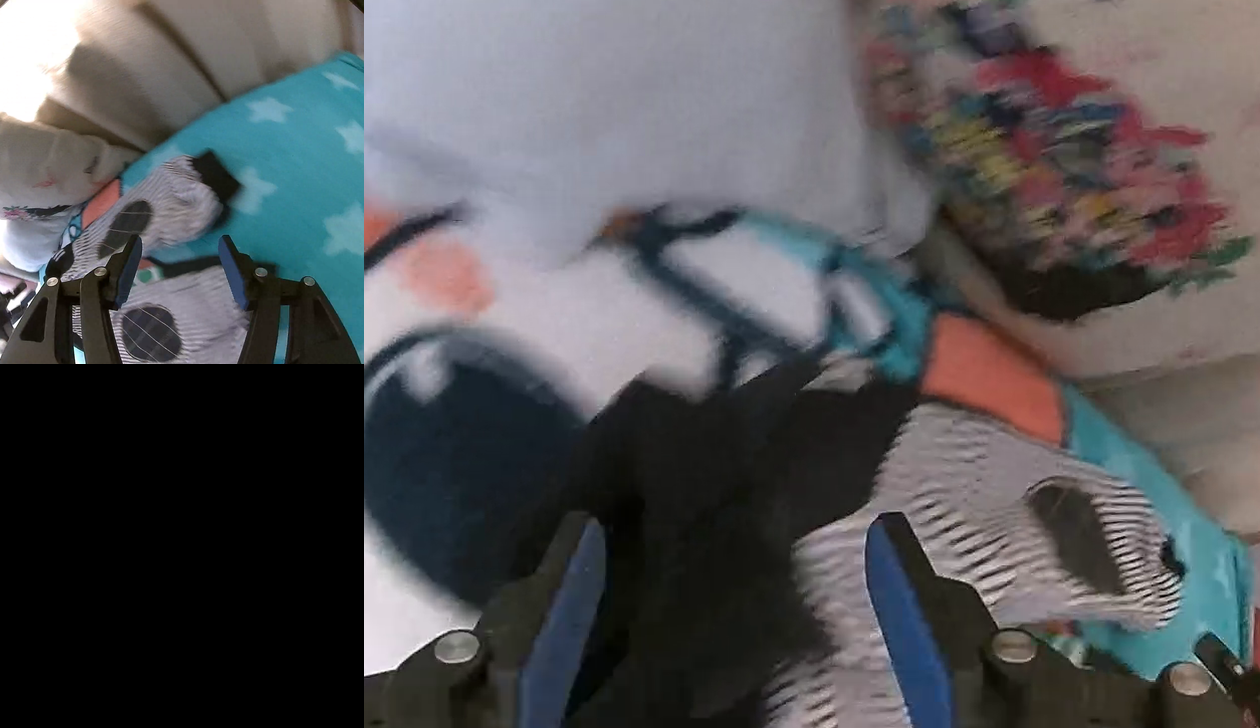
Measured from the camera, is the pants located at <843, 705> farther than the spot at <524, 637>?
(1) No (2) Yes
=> 2
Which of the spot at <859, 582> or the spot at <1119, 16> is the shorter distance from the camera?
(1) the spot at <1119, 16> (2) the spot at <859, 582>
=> 1
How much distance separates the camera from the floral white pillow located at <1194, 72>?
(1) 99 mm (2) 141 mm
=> 2
